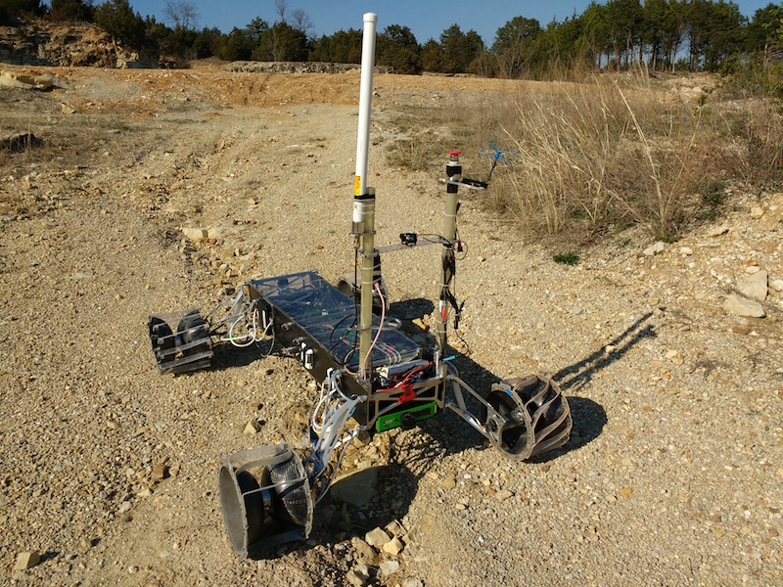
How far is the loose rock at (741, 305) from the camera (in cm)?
482.0
